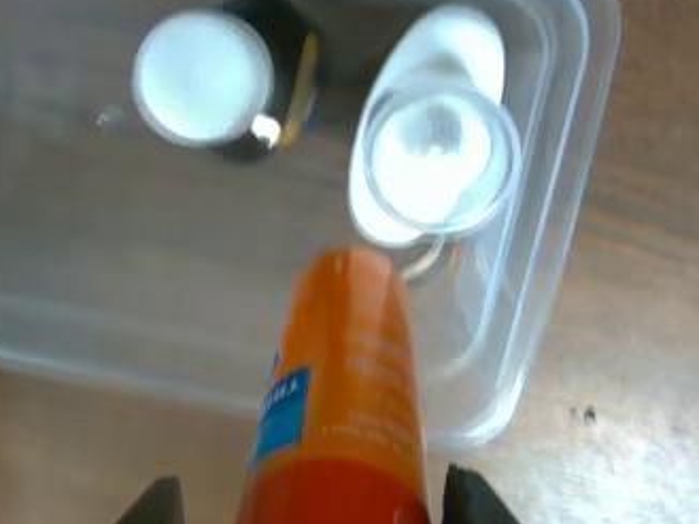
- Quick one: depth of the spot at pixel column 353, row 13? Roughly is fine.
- Along the camera's viewing axis, the spot at pixel column 353, row 13 is 26 centimeters out.
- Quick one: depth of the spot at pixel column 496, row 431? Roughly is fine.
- Along the camera's viewing axis, the spot at pixel column 496, row 431 is 31 centimeters out.
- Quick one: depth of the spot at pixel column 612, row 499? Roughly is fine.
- Along the camera's viewing axis, the spot at pixel column 612, row 499 is 32 centimeters out.
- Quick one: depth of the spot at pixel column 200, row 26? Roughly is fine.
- Along the camera's viewing axis, the spot at pixel column 200, row 26 is 16 centimeters out.
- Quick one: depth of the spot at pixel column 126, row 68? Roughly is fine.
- Along the camera's viewing axis, the spot at pixel column 126, row 68 is 27 centimeters out.
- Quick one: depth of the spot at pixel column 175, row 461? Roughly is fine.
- Along the camera's viewing axis, the spot at pixel column 175, row 461 is 33 centimeters out.
